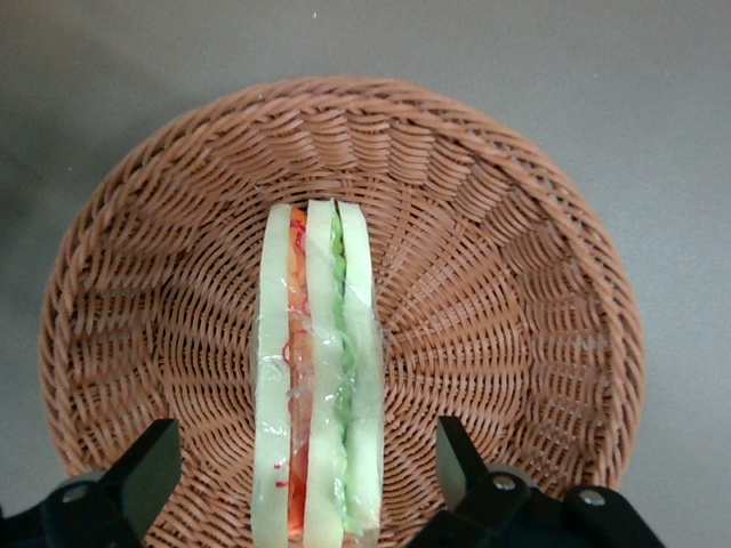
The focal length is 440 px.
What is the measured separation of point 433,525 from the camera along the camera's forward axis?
3.34 inches

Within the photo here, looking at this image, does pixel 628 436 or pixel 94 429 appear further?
pixel 94 429

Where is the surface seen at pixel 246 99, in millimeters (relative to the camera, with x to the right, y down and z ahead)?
(-53, -78, 190)

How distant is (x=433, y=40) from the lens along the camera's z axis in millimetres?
237

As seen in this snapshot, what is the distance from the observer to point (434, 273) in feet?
0.782

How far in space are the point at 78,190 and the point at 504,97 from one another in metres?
0.248

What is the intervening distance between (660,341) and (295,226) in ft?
0.733

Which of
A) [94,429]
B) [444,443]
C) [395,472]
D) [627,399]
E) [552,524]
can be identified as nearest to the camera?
[552,524]

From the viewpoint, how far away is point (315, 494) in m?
0.150

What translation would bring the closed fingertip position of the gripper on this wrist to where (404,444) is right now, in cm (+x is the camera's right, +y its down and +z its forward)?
(3.4, 4.5, 9.9)

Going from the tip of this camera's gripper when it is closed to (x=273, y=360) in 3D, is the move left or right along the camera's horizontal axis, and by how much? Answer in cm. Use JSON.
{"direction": "left", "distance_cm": 2.5}

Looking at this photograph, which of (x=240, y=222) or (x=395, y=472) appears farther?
(x=395, y=472)

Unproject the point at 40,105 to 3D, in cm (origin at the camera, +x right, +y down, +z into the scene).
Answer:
(-18.5, -9.8, 24.9)

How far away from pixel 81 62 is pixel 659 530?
446mm

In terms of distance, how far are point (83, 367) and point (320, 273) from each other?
0.140 m

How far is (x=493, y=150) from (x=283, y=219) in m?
0.100

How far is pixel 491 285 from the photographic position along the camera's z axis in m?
0.241

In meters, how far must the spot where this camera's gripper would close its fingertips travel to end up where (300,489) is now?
0.025

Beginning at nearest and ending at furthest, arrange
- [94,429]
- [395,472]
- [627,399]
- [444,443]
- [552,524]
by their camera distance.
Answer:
[552,524] < [444,443] < [627,399] < [94,429] < [395,472]

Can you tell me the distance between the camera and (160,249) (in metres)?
0.237

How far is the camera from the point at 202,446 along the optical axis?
0.877 feet

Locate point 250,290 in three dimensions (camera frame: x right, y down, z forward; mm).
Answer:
(-66, 6, 246)

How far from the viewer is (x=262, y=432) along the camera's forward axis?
15.9 centimetres

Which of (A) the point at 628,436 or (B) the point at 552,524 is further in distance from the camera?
(A) the point at 628,436

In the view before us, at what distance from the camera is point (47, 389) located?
221 mm

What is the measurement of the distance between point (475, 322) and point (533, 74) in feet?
0.453

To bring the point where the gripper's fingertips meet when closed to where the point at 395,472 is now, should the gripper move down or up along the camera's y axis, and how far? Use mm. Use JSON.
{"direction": "down", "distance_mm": 63}
